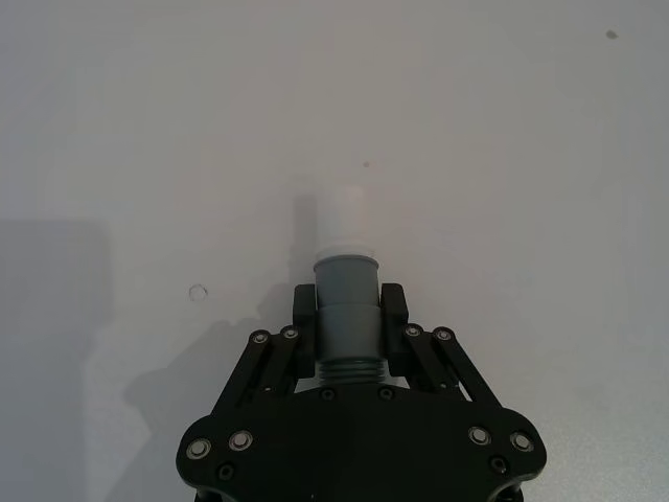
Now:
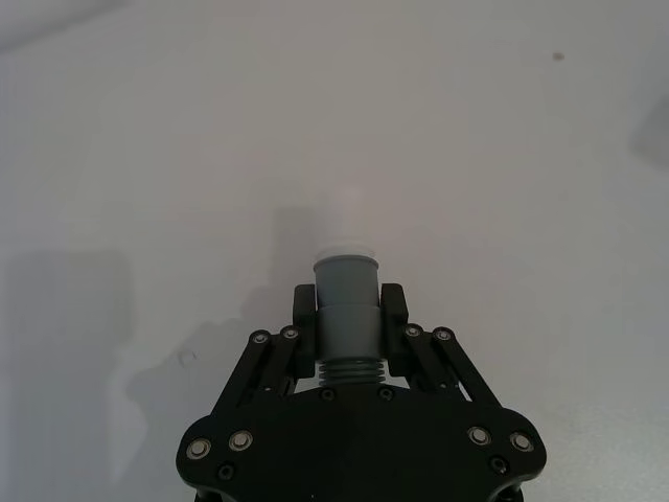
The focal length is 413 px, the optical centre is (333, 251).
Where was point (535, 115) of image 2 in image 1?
[588, 85]
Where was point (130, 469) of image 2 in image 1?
[119, 398]
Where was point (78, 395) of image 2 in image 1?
[69, 312]
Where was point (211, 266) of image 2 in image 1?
[232, 193]
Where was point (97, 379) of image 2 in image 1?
[92, 297]
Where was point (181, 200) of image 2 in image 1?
[205, 121]
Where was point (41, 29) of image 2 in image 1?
out of view
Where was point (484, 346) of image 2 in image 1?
[518, 310]
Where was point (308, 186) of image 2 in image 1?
[346, 124]
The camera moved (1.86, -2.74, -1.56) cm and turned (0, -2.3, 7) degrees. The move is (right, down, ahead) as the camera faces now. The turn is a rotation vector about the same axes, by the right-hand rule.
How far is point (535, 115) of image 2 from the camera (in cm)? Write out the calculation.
In image 1: (588, 85)
Lens distortion: small
Corrected for the turn = (588, 85) rotated by (0, 2.3, -7) degrees = (588, 49)
Parallax in y = 49 - 115 = -66 px
Pixels from centre = 49 - 251 = -202 px
Depth = (focal length · move down - pixels from centre · move ahead) / parallax = (413 · (-2.74) - (-202) · (-1.56)) / (-66) = (-1131.62 - 315.12) / (-66) = -1446.74 / (-66) = 21.9 cm
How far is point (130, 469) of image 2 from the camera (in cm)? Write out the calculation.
In image 1: (119, 398)
Lens distortion: small
Corrected for the turn = (119, 398) rotated by (0, 2.3, -7) degrees = (159, 419)
Parallax in y = 419 - 469 = -50 px
Pixels from centre = 419 - 251 = 168 px
Depth = (focal length · move down - pixels from centre · move ahead) / parallax = (413 · (-2.74) - 168 · (-1.56)) / (-50) = (-1131.62 - (-262.08)) / (-50) = -869.54 / (-50) = 17.4 cm
